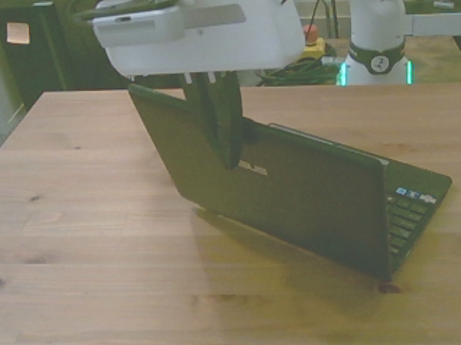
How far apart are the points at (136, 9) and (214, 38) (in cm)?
8.1
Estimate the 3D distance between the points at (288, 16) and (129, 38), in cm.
16.0
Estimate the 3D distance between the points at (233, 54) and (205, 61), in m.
0.03
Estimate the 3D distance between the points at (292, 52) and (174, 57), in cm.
11.4
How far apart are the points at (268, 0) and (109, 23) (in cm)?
17.2
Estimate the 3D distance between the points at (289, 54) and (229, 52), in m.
0.05
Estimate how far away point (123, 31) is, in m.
0.50
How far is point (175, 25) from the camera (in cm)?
46.8
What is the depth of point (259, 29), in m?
0.42
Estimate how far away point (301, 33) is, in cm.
43.8
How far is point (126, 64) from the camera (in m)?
0.52
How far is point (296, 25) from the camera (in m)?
0.43
